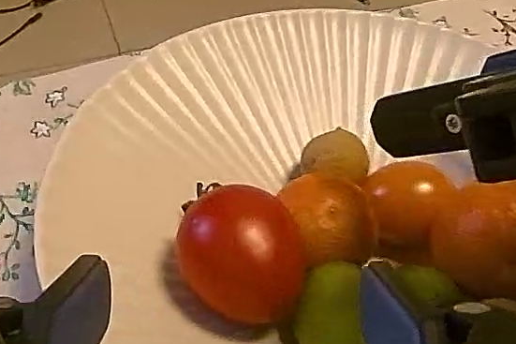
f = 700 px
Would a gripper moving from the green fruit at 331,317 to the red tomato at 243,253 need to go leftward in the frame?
yes
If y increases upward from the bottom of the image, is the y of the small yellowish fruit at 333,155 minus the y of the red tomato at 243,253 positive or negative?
positive
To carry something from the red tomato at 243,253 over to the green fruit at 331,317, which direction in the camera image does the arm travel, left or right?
right
